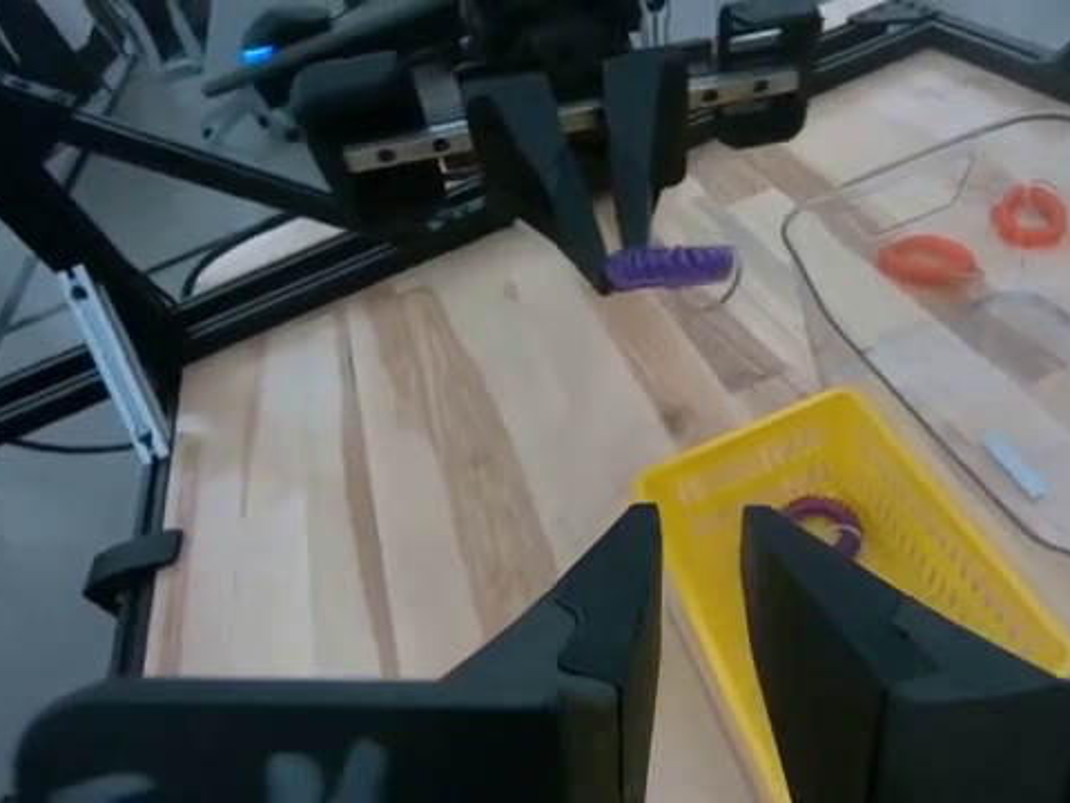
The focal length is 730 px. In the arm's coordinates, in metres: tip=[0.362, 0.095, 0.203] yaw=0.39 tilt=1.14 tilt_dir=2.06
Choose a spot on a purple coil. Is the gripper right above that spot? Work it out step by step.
Purple coil: pixel (660, 266)
Spot straight below the gripper: below the image
Offset right in the image: about -0.008 m
Offset up in the image: about 0.106 m
Image right, in the arm's axes = (cos(yaw), sin(yaw)) = (cos(0.39), sin(0.39)) = (0.925, 0.380)
Image up, in the arm's axes = (-sin(yaw), cos(yaw)) = (-0.380, 0.925)
Move = offset right * image right + offset up * image up = -0.008 * (0.925, 0.380) + 0.106 * (-0.380, 0.925) = (-0.048, 0.095) m
Target = tip + move = (0.362, 0.095) + (-0.048, 0.095) = (0.314, 0.190) m
Distance to move = sqrt((-0.048)^2 + 0.095^2) = 0.106 m
Lined up (within 0.02 m)? 0.106 >= 0.02, so no
